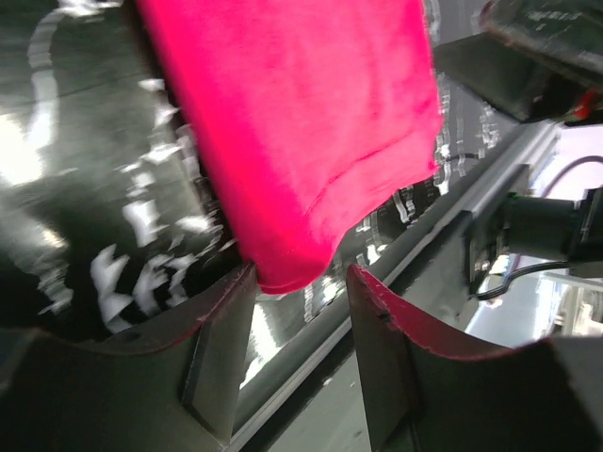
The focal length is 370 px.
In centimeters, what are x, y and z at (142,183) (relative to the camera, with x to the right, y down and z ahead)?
(-5.0, -1.5, 11.5)

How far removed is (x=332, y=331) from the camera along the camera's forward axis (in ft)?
0.726

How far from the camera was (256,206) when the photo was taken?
0.133 m

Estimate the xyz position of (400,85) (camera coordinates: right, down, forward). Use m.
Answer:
(0.050, -0.074, 0.188)

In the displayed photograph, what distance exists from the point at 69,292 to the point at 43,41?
2.63 inches

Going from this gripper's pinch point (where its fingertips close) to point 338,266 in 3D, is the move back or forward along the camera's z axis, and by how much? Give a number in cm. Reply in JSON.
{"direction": "forward", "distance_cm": 5.1}

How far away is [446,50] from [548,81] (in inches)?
2.78

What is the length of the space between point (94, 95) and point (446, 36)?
23.8 cm

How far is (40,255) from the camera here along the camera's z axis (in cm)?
9.8

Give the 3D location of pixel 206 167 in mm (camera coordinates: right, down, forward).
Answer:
(-34, -22, 129)

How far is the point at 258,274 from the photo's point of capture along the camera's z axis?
0.490ft

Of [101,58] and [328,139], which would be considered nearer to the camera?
[101,58]

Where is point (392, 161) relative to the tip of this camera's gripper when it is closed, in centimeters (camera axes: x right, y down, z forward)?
(4.7, -5.4, 3.8)

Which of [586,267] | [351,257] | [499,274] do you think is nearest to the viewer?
[351,257]

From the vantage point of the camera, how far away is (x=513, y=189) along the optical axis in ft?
1.328

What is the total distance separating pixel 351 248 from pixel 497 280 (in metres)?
0.279

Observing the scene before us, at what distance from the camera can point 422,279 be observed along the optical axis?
0.282m

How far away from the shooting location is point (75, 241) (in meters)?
0.104

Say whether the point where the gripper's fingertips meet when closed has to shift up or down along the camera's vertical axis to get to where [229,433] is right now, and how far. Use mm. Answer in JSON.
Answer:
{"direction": "down", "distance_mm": 45}

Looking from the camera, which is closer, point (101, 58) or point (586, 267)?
point (101, 58)

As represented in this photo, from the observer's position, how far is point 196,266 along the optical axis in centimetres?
13.5

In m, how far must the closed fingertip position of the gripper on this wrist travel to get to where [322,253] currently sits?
0.015

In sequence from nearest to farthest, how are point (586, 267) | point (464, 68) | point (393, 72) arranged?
1. point (393, 72)
2. point (464, 68)
3. point (586, 267)

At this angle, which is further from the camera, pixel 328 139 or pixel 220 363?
pixel 328 139

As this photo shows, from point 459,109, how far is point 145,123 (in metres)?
0.253

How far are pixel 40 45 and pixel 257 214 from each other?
0.077 m

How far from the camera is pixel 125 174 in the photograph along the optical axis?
111 mm
